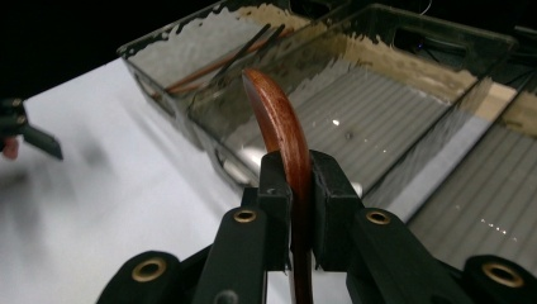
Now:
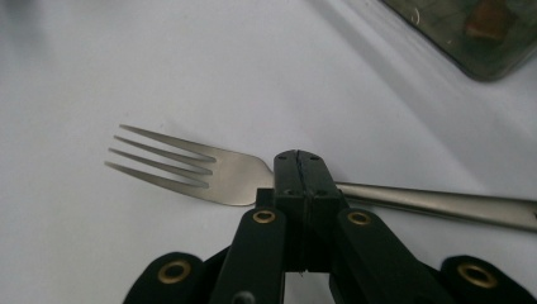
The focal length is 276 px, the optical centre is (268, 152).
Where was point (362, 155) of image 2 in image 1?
out of view
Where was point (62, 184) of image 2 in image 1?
out of view
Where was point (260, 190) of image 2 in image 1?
on the gripper
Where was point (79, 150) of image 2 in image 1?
out of view
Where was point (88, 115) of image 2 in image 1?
out of view
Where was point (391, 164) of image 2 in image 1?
out of view
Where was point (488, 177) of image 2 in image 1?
out of view
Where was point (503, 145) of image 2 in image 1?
out of view
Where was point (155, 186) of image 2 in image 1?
out of view
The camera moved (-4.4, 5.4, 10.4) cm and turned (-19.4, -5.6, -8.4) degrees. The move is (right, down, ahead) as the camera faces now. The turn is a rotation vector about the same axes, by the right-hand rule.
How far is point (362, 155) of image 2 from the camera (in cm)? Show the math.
In image 1: out of view, so can't triangulate
Estimated depth: about 11.5 cm
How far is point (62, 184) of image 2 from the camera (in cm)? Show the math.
In image 1: out of view, so can't triangulate
Estimated depth: about 13.2 cm
